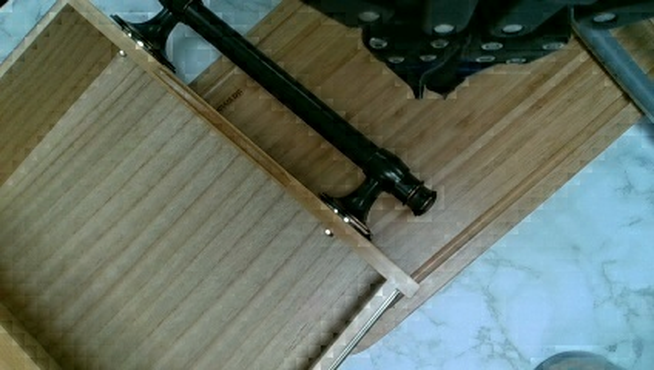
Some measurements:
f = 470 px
(1) depth check: the handle at (309, 108) vs the drawer at (153, 255), which is farther
Use a full sentence.
Solution: Depth comparison of the handle at (309, 108) and the drawer at (153, 255): the farther is the drawer.
(2) From the camera, how far is the board at (492, 116)? Report lengths in cm. Use a full sentence.
Solution: The picture puts the board at (492, 116) at a depth of 41.8 centimetres.
(3) Given 30 centimetres, is the spot at (460, 107) nearer the camera than that? Answer yes or no.
Solution: No
(4) What's the distance between the spot at (264, 20) and the drawer at (153, 255)? Report lengths in cm. Use a full sentence.
Solution: Taking depth into account, the spot at (264, 20) and the drawer at (153, 255) are 24.1 centimetres apart.
